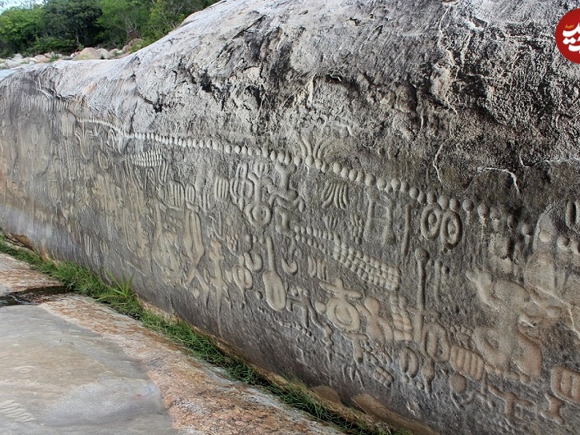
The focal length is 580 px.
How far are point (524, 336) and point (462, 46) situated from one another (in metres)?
0.71

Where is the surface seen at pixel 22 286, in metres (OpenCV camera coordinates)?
(-1.43, 0.37, 3.10)

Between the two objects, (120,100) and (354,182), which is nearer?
(354,182)

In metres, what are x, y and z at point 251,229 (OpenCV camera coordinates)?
(-0.13, 0.04, 1.96)

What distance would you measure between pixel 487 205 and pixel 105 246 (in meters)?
2.08

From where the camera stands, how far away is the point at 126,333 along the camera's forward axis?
248 centimetres

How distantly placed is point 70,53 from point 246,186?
1920 cm

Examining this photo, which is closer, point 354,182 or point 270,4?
point 354,182

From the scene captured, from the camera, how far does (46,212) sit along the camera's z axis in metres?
3.38

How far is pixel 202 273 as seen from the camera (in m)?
2.24

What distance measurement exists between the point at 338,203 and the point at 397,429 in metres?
0.67

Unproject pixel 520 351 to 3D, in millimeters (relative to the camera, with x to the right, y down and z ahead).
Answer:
(530, 308, 1332)

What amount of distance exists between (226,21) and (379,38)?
0.96 meters

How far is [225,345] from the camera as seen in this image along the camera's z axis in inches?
87.9

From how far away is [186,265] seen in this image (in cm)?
232

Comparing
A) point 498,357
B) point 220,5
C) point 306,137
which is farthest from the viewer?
point 220,5

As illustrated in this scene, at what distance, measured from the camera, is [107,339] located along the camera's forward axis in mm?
2410

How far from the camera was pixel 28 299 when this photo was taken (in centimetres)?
292

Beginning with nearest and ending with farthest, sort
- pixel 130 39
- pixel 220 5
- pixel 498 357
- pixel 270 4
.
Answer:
pixel 498 357 < pixel 270 4 < pixel 220 5 < pixel 130 39

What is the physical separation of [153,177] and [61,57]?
16971 mm

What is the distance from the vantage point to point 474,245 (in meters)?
1.36

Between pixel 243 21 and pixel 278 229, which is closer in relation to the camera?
pixel 278 229

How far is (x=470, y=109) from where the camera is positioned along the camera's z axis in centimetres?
138
